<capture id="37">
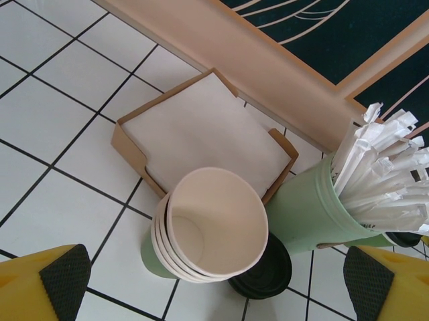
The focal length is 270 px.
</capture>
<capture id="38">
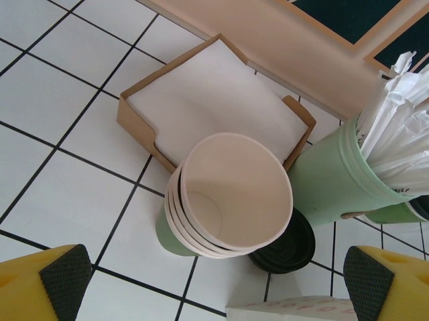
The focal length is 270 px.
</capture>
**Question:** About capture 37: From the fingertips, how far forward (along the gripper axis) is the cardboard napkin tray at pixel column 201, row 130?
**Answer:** I'd say 30 cm.

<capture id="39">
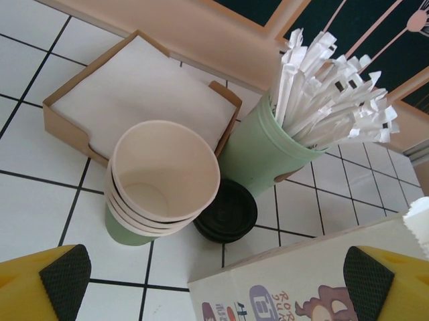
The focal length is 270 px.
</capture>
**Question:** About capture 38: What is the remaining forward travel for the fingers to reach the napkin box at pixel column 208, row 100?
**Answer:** Around 29 cm forward.

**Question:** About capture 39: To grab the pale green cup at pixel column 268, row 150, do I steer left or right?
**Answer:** Right!

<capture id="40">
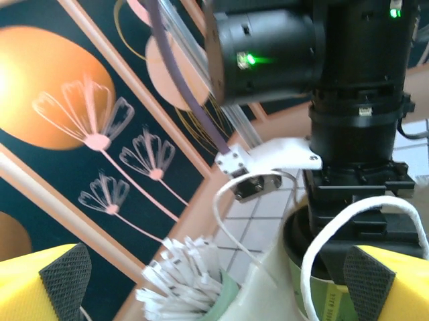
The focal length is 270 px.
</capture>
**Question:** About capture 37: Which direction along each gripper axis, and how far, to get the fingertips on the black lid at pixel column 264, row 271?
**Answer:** 7 cm right, 21 cm down and 18 cm forward to get there.

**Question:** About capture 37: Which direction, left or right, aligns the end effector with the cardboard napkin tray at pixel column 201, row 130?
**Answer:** Confirmed: left.

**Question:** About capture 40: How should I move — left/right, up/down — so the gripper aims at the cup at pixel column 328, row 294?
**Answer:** 10 cm right and 13 cm down, roughly.

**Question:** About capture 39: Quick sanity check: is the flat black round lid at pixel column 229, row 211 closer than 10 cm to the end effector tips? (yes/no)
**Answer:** no

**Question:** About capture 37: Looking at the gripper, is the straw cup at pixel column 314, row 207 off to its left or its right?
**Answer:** Right for the straw cup at pixel column 314, row 207.

